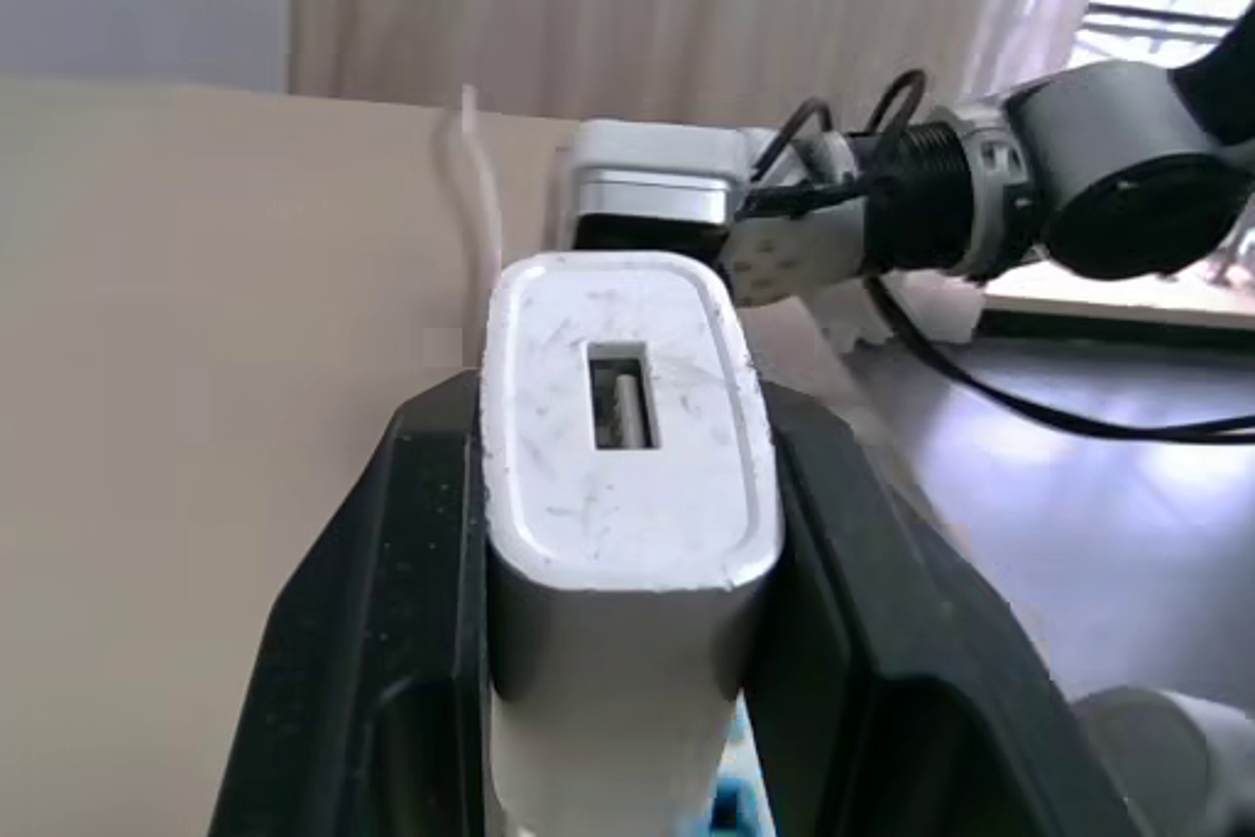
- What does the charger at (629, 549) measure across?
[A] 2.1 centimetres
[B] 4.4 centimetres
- [A] 2.1 centimetres
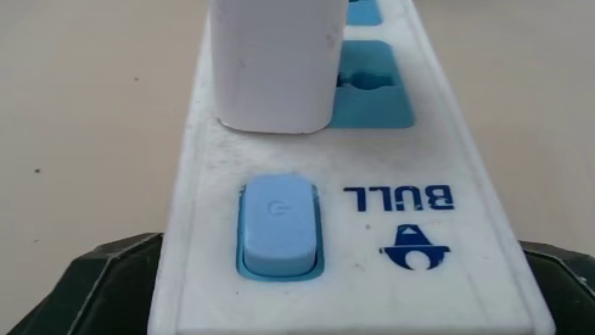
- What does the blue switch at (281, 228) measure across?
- 1.3 centimetres
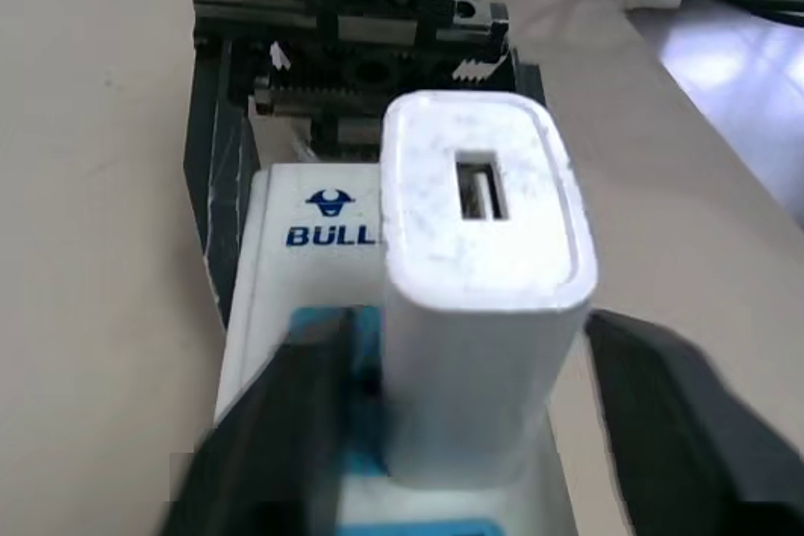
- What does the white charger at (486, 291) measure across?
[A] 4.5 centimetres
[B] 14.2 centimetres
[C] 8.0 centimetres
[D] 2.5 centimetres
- [D] 2.5 centimetres
